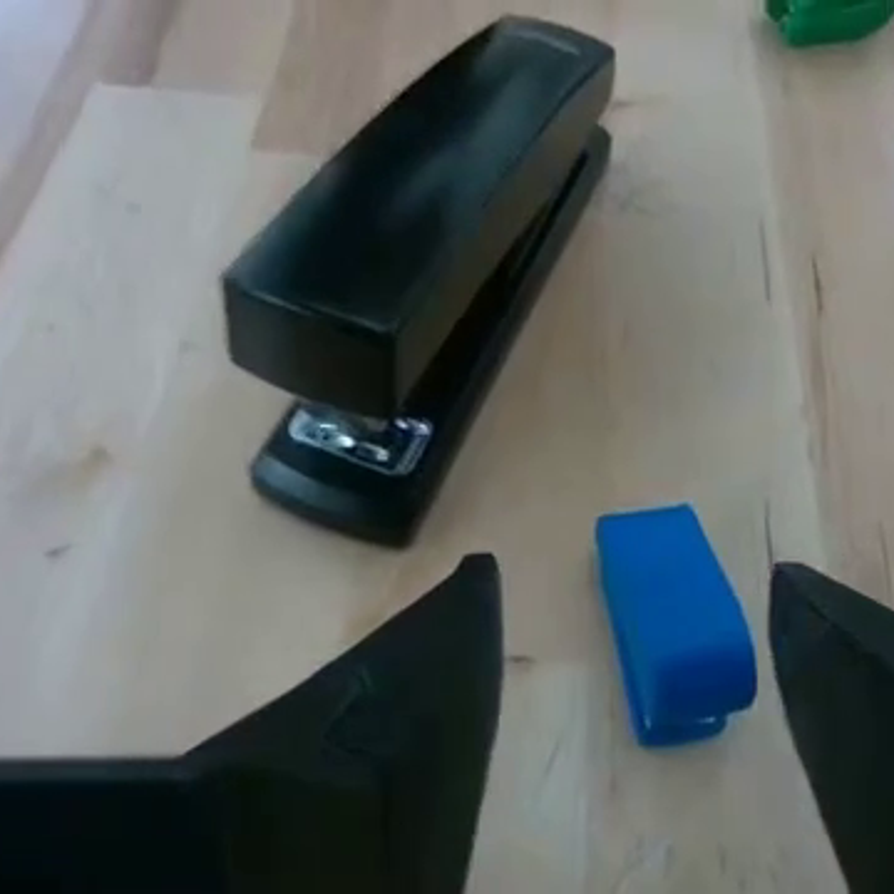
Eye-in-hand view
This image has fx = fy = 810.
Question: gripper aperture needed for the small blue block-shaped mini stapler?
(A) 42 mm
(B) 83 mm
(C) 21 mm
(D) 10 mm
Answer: (C) 21 mm

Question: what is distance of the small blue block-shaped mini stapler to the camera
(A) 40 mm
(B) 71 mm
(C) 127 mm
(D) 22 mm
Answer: (C) 127 mm

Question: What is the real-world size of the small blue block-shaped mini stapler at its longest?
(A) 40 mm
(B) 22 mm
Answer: (A) 40 mm

